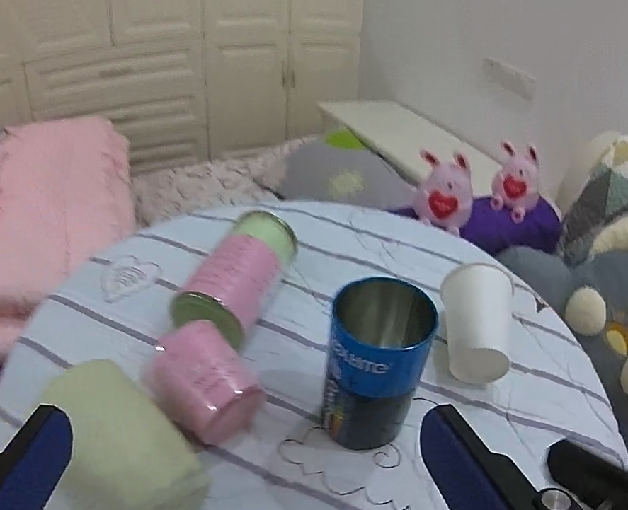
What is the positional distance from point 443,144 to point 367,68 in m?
0.766

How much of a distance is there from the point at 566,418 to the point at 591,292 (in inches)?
20.99

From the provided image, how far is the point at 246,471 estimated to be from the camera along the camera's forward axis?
0.267m

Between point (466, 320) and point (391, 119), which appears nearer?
point (466, 320)

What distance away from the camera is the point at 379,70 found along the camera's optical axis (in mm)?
1964

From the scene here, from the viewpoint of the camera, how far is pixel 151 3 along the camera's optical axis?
4.991ft

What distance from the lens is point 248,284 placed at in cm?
34.3

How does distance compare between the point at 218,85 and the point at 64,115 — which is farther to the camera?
the point at 218,85

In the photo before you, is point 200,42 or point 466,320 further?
point 200,42

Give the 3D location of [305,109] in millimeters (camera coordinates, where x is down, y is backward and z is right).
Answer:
(-731, -2110, -26)

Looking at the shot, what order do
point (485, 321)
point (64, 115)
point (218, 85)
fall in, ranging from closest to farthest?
1. point (485, 321)
2. point (64, 115)
3. point (218, 85)

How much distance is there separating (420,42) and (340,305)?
1.728 meters

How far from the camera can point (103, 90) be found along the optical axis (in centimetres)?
163.3

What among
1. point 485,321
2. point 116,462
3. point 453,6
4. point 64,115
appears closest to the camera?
point 116,462

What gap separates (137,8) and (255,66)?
608 millimetres

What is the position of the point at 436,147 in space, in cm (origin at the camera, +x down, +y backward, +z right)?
(-38.2, -148.4, 44.3)

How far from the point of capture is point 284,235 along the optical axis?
409mm

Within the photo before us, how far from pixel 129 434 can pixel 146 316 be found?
172 mm

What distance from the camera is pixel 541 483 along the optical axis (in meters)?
0.268

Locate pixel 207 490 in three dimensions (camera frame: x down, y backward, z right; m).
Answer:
(0.140, -0.227, -0.060)

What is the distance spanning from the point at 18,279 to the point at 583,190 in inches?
47.97

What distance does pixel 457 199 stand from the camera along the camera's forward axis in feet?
2.543

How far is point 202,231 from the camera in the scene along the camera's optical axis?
49.0cm
